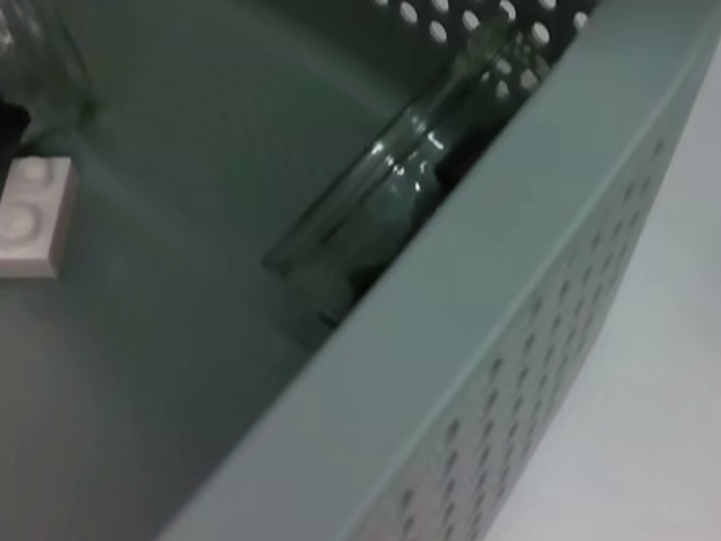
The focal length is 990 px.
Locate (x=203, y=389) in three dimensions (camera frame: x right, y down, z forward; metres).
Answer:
(-0.038, 0.029, 0.242)

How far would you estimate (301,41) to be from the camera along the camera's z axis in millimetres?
290

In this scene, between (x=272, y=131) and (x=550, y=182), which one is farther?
(x=272, y=131)

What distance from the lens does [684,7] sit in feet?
0.28

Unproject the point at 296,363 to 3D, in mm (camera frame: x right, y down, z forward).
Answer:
(-15, 23, 244)

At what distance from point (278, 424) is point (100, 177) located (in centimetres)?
21.8

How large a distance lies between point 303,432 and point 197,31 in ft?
0.81

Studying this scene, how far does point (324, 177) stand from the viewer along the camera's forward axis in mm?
271

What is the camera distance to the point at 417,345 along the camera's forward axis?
0.07 meters

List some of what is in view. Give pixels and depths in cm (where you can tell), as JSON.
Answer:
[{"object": "glass teacup", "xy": [378, 187]}, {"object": "white block", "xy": [30, 218], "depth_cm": 26.1}]

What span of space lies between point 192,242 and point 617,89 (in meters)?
0.19

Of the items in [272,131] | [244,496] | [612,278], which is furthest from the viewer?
[272,131]

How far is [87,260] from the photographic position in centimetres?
26.3

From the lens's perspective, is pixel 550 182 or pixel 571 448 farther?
pixel 571 448

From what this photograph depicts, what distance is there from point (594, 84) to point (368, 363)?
0.106ft

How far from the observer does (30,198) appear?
26.3cm

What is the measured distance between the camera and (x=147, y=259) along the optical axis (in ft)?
0.86

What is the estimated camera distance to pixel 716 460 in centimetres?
22.9
